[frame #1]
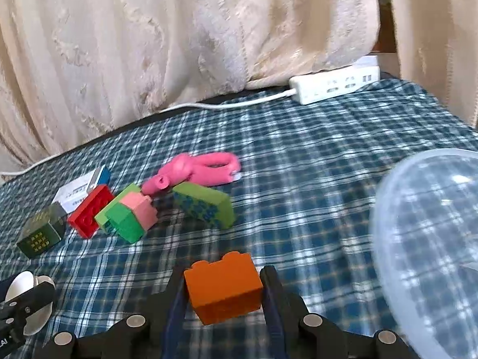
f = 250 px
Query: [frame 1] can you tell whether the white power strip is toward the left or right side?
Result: right
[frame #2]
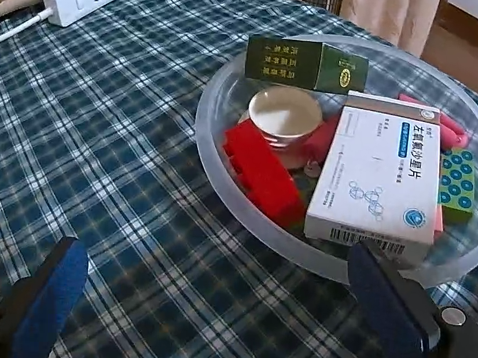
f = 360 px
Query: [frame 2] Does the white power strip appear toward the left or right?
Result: left
